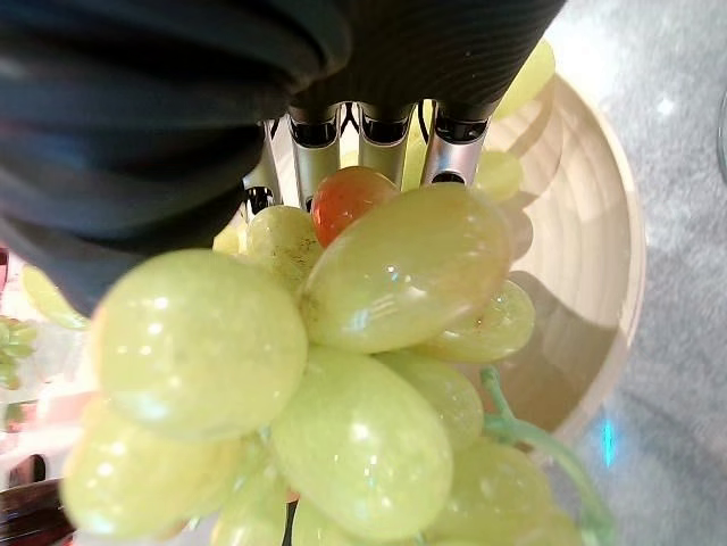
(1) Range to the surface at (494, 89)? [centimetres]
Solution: 8.5 cm
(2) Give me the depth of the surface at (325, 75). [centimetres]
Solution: 6.8 cm
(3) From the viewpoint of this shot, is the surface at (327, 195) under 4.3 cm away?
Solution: No
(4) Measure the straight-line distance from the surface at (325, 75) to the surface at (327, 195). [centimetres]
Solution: 3.5 cm
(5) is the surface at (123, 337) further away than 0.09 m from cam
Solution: No
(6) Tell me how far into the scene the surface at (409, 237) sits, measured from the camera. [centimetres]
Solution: 6.3 cm
